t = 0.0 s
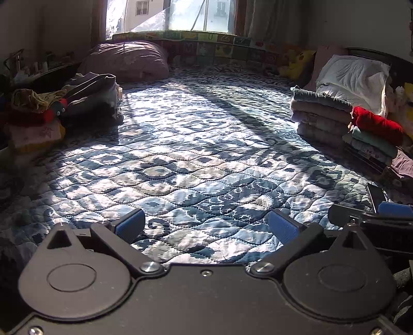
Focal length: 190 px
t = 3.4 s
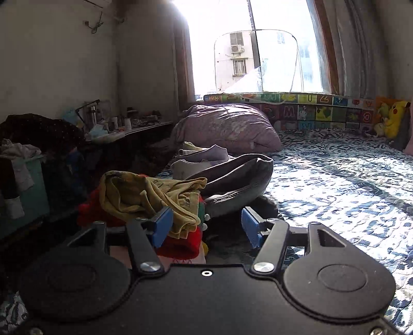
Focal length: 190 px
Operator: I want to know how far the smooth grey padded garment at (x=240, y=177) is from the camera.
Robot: 44.5 centimeters
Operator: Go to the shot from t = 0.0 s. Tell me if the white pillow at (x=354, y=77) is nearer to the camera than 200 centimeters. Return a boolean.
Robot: true
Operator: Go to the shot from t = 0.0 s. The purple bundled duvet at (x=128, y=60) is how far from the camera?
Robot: 113.0 centimeters
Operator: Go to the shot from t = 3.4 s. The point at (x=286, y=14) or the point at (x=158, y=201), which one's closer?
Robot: the point at (x=158, y=201)
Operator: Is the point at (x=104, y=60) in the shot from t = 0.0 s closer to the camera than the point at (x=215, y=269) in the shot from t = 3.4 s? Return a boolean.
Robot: false
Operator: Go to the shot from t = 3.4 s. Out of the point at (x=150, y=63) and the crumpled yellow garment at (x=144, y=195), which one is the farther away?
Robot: the point at (x=150, y=63)
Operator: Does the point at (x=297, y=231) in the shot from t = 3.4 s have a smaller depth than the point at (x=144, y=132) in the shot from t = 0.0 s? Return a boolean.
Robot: true
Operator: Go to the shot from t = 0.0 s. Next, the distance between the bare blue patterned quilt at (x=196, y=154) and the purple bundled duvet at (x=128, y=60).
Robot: 109.8 centimeters
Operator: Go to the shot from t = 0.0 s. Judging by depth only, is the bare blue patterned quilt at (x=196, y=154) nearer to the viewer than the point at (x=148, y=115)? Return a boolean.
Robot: true
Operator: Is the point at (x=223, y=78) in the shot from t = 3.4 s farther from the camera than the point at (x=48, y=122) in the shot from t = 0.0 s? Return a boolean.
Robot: true
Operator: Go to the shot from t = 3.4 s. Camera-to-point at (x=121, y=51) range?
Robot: 170.2 centimeters
